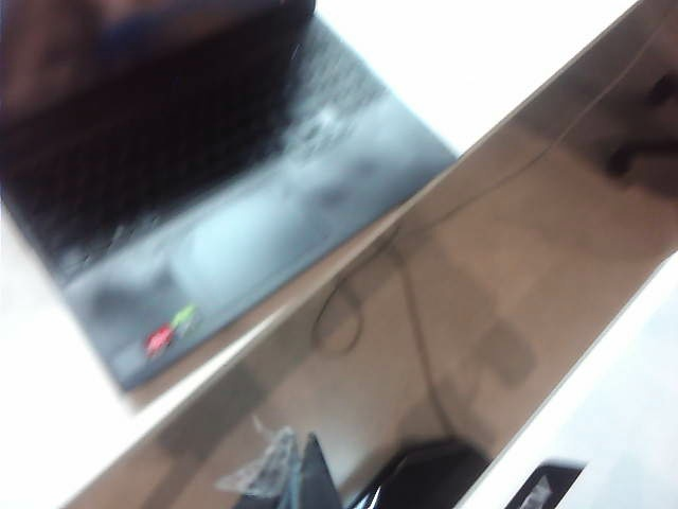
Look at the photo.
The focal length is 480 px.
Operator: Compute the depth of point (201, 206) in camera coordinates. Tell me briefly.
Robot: 410 millimetres, roughly.
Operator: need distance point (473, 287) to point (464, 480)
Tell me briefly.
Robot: Somewhere around 472 millimetres.
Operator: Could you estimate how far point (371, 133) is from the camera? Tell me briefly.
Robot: Somewhere near 469 millimetres.
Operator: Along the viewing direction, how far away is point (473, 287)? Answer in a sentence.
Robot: Point (473, 287) sits about 1273 millimetres away.
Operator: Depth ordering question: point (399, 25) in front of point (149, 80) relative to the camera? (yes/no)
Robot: No
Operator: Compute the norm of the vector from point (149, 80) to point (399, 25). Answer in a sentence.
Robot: My estimate is 288 millimetres.
